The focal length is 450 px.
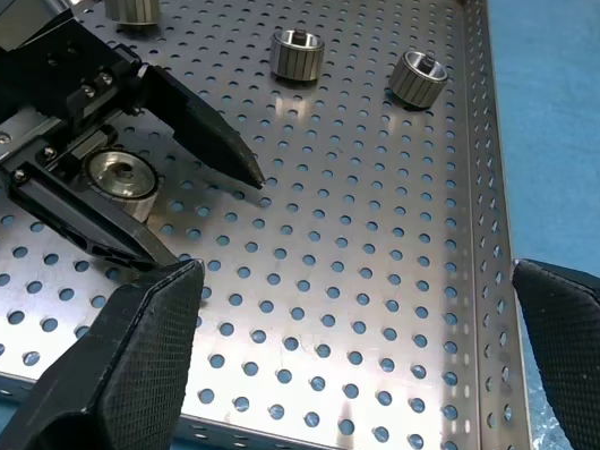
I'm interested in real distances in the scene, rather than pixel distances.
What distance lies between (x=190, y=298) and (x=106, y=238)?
0.295 ft

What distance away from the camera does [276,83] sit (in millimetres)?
301

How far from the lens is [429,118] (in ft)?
0.976

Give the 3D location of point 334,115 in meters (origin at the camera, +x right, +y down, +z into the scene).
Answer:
(0.022, -0.071, 0.288)

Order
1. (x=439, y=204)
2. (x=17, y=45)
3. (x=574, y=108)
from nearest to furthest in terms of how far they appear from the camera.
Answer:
(x=17, y=45), (x=439, y=204), (x=574, y=108)

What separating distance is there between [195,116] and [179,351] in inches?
5.93

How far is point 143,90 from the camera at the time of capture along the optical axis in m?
0.209

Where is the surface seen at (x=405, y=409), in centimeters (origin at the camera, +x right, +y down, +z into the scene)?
(4.5, 7.7, 18.7)

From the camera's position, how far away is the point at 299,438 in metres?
0.172

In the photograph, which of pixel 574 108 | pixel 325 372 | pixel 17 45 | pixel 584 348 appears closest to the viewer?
pixel 584 348

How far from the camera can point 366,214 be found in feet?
0.802

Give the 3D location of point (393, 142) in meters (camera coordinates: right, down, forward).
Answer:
(0.059, -0.052, 0.281)

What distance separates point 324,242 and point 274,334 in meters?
0.056

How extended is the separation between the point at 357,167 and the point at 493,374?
5.20 inches

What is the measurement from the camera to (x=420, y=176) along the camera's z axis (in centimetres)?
26.6

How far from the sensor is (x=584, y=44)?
15.43 inches

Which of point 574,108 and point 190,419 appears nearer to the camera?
point 190,419

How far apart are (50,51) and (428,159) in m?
0.206

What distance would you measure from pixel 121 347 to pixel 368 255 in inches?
6.85

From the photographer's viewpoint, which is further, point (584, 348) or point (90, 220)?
point (90, 220)

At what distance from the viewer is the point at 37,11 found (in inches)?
5.18

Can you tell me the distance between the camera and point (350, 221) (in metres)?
0.241

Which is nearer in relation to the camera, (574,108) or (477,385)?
(477,385)
